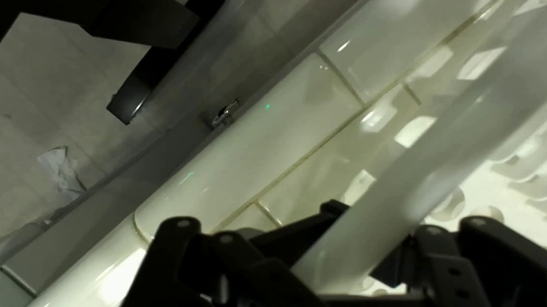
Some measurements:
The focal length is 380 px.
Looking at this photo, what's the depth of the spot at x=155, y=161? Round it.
67 cm

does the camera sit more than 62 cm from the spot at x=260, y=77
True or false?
true

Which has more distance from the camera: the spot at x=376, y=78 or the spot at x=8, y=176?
the spot at x=8, y=176

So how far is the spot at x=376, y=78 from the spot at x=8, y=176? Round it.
142 cm

